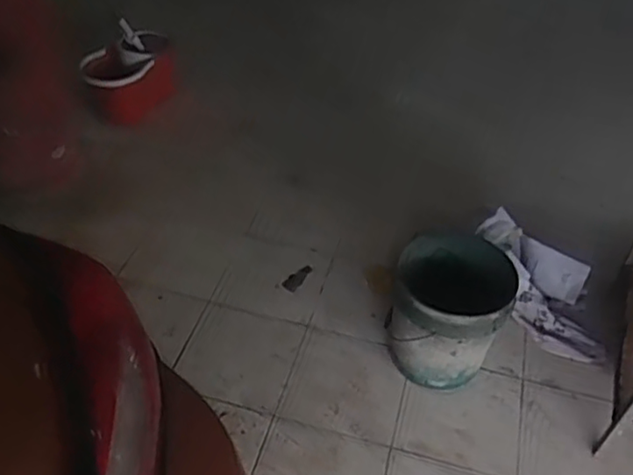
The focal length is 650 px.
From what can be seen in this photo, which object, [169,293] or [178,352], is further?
[169,293]

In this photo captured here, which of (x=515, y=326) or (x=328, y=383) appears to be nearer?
(x=328, y=383)

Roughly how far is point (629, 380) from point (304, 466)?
87.7 cm

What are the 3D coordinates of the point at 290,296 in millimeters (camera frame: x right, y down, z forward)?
(-84, 193, 2107)

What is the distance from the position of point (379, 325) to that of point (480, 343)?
17.23 inches

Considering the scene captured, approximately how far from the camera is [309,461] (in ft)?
5.35

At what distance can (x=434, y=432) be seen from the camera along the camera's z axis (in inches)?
67.57

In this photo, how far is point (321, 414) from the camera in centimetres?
176.4

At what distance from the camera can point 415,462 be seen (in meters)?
1.64

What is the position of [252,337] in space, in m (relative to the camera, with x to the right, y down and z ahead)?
(-0.196, 0.309, 1.990)

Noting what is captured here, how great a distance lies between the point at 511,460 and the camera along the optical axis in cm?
168.4

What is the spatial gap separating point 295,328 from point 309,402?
291 millimetres

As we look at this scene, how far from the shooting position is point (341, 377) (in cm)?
185.9

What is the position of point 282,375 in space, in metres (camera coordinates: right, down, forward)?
(-0.097, 0.397, 1.856)

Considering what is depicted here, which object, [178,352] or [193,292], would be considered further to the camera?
[193,292]

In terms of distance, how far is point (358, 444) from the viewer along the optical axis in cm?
168.0

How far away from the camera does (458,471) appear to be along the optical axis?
1.63 meters

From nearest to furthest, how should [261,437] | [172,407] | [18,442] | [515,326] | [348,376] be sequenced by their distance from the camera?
[18,442]
[172,407]
[261,437]
[348,376]
[515,326]

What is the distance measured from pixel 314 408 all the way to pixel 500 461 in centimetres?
50.5

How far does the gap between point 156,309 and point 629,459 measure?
1439mm

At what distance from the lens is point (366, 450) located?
1664 millimetres

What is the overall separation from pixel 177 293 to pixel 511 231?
114.8cm

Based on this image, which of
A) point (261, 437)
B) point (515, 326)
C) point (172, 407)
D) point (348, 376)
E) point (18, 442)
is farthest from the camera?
point (515, 326)
